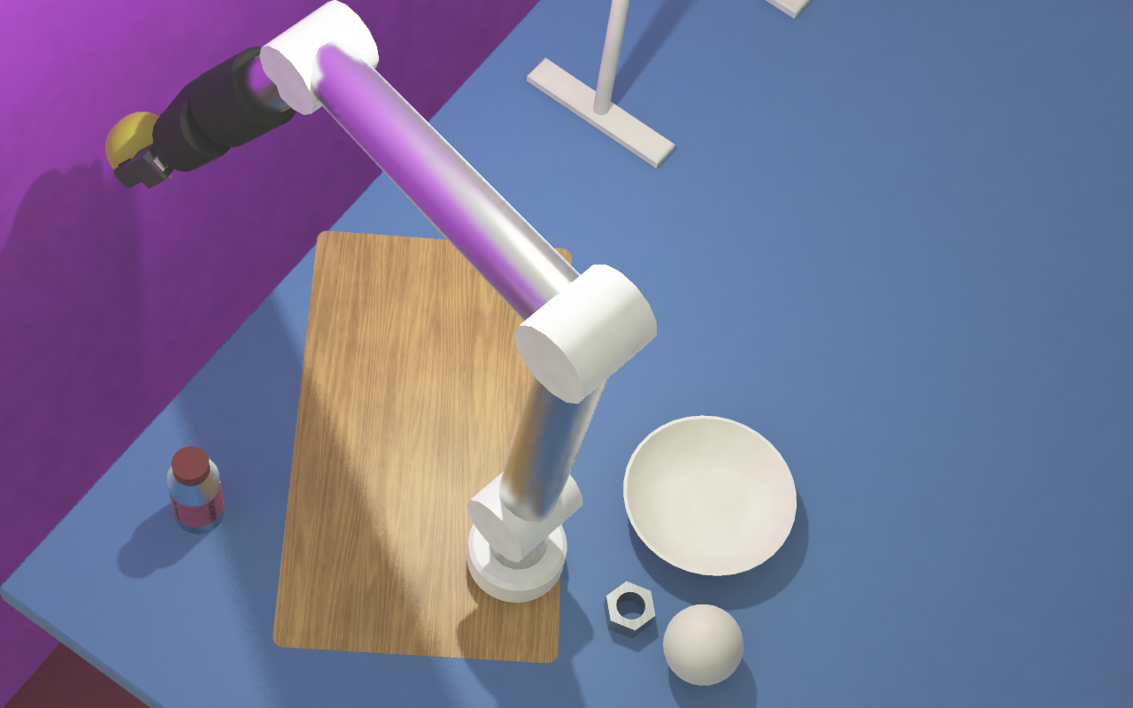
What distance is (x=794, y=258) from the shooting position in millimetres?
1787

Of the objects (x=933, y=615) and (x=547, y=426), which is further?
(x=933, y=615)

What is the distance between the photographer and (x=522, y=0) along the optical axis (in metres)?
2.677

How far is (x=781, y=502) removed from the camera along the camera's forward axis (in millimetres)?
1638

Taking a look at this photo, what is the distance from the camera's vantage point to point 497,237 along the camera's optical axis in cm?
127.4

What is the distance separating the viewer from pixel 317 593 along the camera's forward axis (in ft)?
5.188

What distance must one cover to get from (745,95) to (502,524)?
0.606 m

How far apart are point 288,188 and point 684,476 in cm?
85.8

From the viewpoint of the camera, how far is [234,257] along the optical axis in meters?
2.294

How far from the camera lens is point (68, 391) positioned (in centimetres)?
210.1

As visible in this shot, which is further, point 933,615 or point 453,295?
point 453,295

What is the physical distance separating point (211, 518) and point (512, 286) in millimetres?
459

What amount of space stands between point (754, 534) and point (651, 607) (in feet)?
0.399

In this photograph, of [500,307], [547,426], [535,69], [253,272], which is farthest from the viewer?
[253,272]

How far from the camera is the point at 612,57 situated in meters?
1.751

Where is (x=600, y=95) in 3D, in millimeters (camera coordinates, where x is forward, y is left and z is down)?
(1804, -33, -249)

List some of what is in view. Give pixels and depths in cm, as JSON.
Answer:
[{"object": "ball", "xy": [703, 644], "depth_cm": 152.3}, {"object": "bottle", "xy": [195, 490], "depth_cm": 153.2}]

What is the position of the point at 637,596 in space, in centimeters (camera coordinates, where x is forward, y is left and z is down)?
(159.1, -6.1, 20.6)
